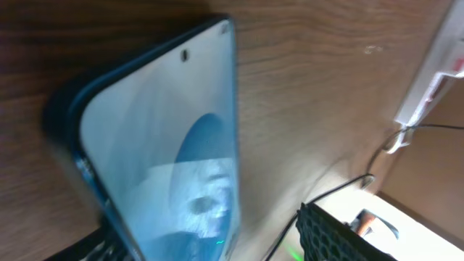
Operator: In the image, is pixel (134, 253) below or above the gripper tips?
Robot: Below
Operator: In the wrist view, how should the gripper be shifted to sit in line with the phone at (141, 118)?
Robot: Left by 2.7 centimeters and up by 4.4 centimeters
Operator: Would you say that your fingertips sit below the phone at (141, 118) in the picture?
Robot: Yes
